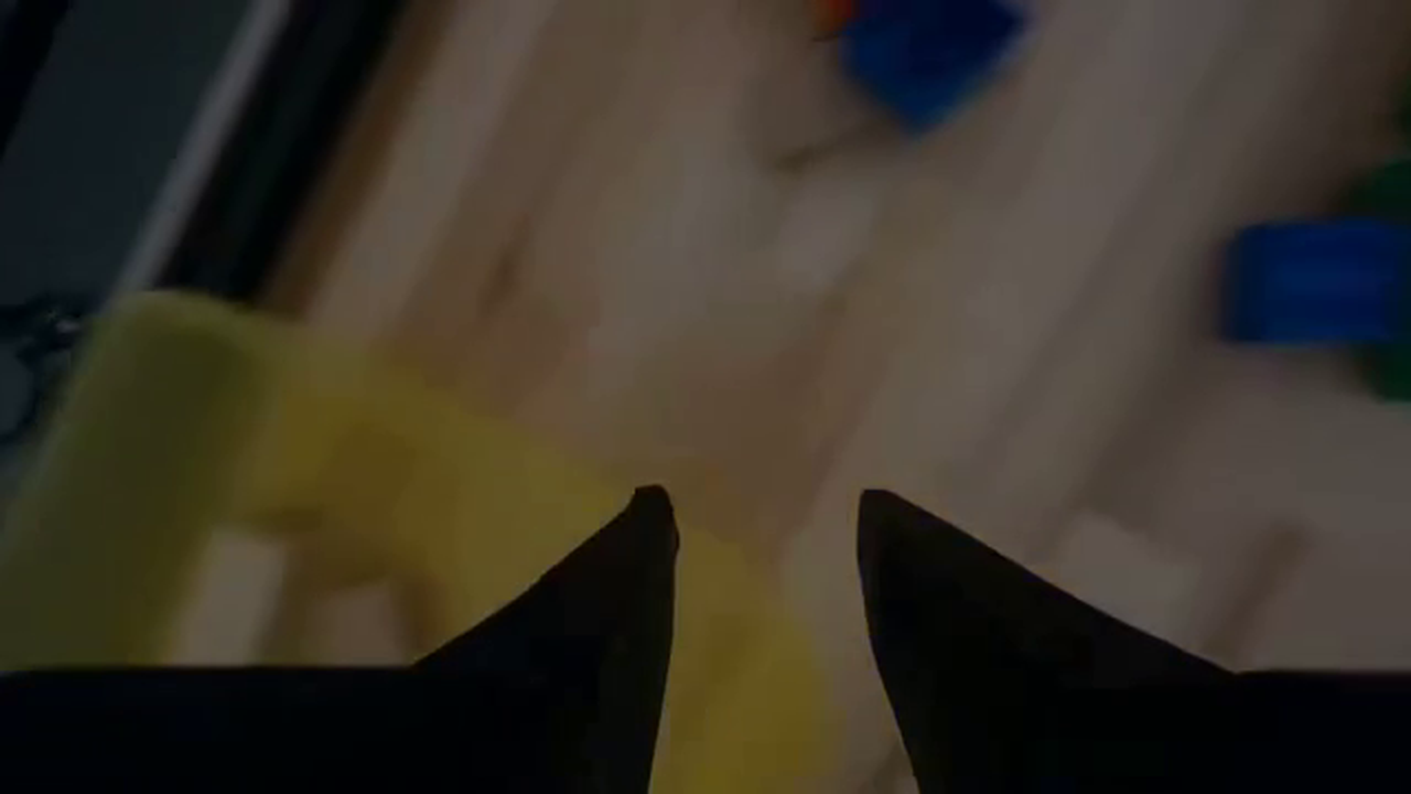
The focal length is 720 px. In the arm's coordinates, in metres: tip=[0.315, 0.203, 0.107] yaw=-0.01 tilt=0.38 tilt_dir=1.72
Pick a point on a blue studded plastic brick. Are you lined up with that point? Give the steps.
Blue studded plastic brick: pixel (1315, 279)
Going straight down, the gripper lands at: (767, 476)
Offset right in the picture: about 0.143 m
Offset up in the picture: about 0.053 m
Picture right, in the arm's axes = (cos(yaw), sin(yaw)) = (cos(-0.01), sin(-0.01)) = (1.000, -0.010)
Picture up, in the arm's axes = (-sin(yaw), cos(yaw)) = (0.010, 1.000)
Move = offset right * picture right + offset up * picture up = 0.143 * (1.000, -0.010) + 0.053 * (0.010, 1.000) = (0.144, 0.052) m
New position = tip + move = (0.315, 0.203) + (0.144, 0.052) = (0.459, 0.255) m
Distance to move = sqrt(0.144^2 + 0.052^2) = 0.153 m
Lined up (within 0.02 m)? 0.153 >= 0.02, so no
